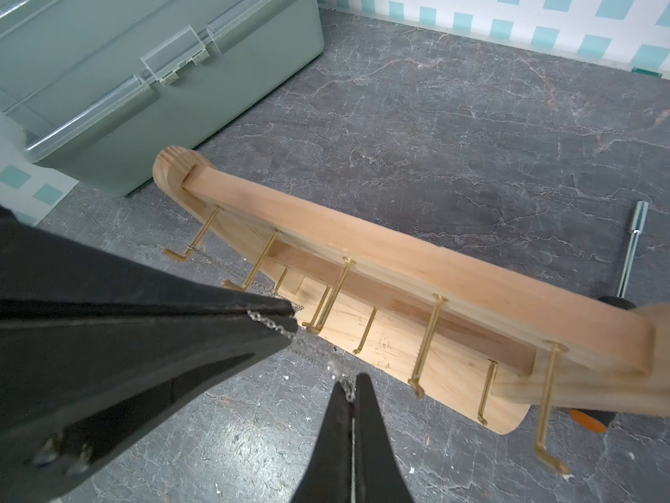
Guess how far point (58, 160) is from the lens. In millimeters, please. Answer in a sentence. Point (58, 160) sits 357 millimeters from the camera.
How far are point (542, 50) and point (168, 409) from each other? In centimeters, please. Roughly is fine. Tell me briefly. Straight-line distance, point (542, 50) to point (168, 409): 56 centimeters.
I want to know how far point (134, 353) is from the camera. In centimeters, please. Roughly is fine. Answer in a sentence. Looking through the camera, point (134, 353) is about 7 centimeters away.
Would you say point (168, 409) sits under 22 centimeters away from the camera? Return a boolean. true
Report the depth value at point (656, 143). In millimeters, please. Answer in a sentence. The range from the camera to point (656, 143) is 273 millimeters.
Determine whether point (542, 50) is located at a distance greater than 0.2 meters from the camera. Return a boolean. true
